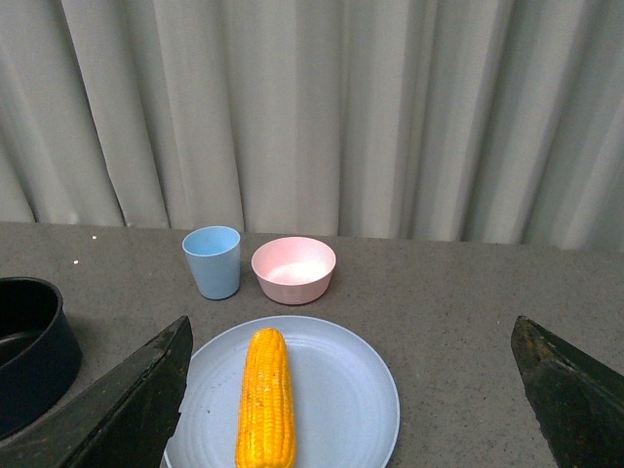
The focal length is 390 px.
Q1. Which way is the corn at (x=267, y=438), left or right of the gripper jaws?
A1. Left.

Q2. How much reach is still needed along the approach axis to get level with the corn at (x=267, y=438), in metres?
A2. Roughly 0.115 m.

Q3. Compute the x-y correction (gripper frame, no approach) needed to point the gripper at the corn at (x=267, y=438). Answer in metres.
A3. Left: 0.045 m / down: 0.229 m.

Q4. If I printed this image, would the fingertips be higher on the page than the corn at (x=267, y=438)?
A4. Yes.

